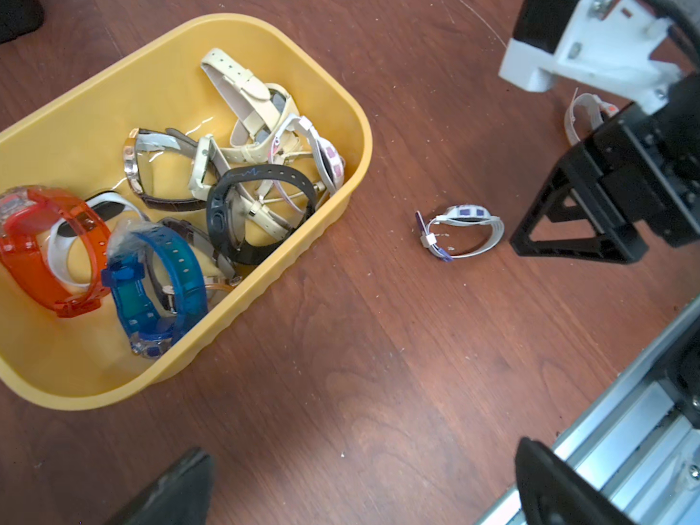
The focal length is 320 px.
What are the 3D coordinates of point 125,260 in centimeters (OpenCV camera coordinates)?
(-14.4, -0.1, 21.6)

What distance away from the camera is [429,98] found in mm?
314

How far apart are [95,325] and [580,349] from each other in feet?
1.204

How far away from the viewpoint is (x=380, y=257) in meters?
0.263

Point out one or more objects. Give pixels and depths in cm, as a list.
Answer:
- watch (461,230): 27.4 cm

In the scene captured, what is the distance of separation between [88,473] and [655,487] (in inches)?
15.62

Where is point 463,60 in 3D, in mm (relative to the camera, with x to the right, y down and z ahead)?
(119, -197, 331)

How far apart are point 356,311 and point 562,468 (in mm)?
182

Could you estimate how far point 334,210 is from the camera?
207 millimetres

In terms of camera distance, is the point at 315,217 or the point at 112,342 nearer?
the point at 315,217

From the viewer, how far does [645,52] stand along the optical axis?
0.149 metres

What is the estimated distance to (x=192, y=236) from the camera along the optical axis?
0.795 feet

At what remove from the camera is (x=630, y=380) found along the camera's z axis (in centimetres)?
24.6

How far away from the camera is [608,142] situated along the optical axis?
162mm

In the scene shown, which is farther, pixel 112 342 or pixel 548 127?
pixel 548 127

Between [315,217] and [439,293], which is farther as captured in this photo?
[439,293]

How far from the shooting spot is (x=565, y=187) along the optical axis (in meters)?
0.199

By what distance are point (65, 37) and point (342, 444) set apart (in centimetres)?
40.0
